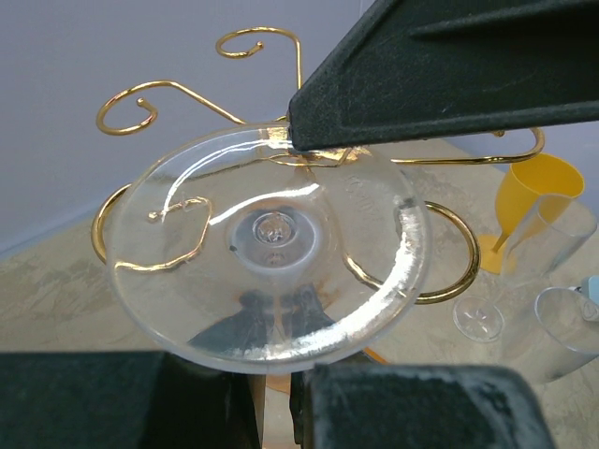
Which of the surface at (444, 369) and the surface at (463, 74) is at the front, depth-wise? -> The surface at (444, 369) is closest.
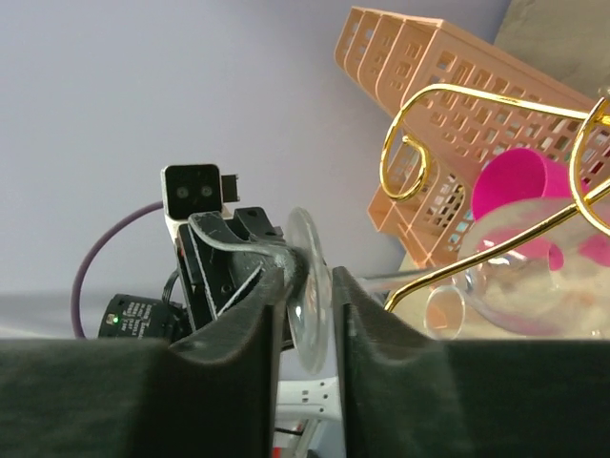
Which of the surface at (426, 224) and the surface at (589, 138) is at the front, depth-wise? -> The surface at (589, 138) is closest.
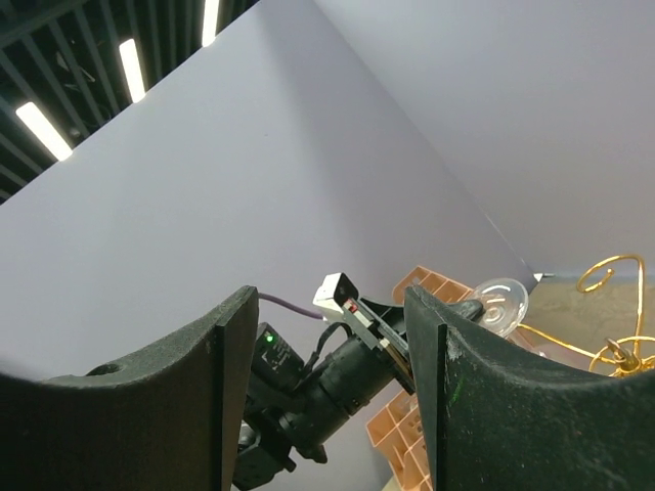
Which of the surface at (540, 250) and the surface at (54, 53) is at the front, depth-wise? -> The surface at (540, 250) is closest.
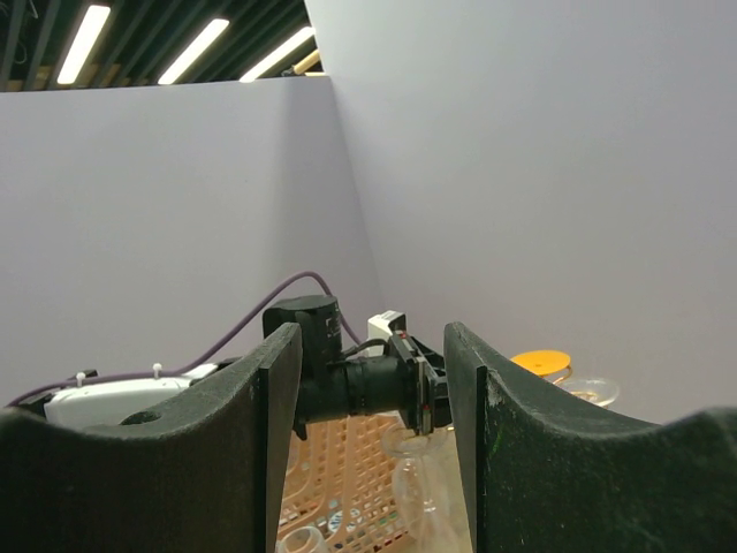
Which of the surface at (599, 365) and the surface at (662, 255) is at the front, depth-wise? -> The surface at (662, 255) is closest.
